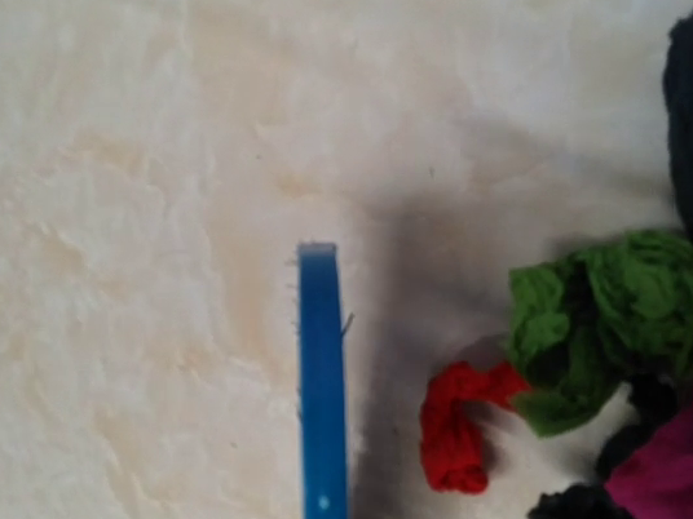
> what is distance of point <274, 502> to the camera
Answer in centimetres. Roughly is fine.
21 centimetres
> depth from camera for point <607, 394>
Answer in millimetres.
145 millimetres
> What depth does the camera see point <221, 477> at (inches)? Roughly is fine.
9 inches
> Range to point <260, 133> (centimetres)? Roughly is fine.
22 centimetres
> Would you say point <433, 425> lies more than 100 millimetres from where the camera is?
yes
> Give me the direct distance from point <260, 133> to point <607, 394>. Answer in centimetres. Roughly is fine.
14 centimetres
